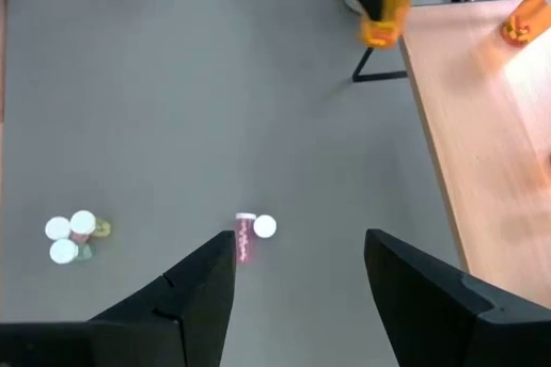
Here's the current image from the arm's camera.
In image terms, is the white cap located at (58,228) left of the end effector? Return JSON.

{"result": true}

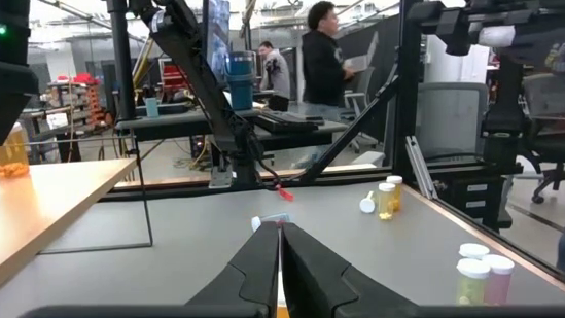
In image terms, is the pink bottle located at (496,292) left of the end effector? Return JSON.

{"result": false}

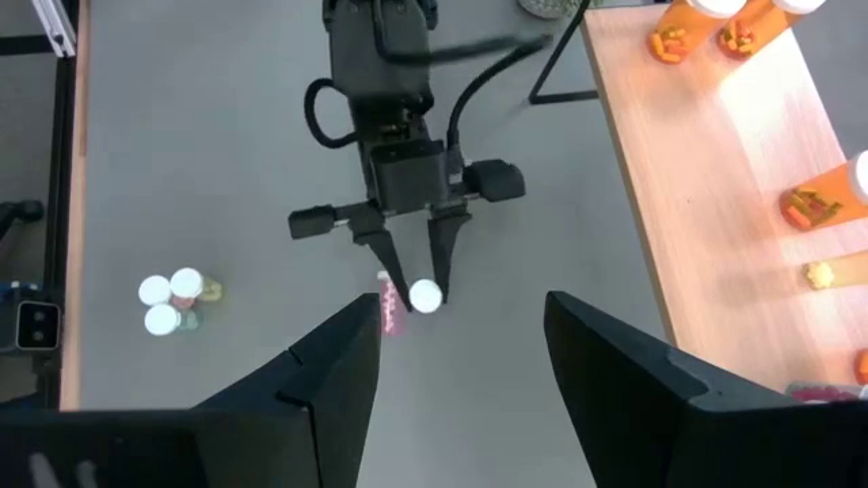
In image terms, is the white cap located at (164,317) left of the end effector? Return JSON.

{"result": true}

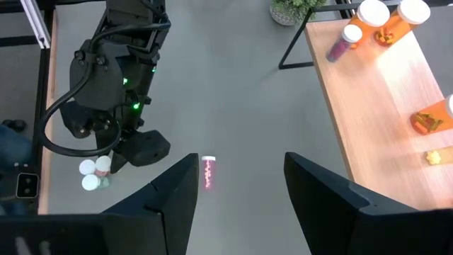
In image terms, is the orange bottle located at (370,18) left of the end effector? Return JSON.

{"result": false}

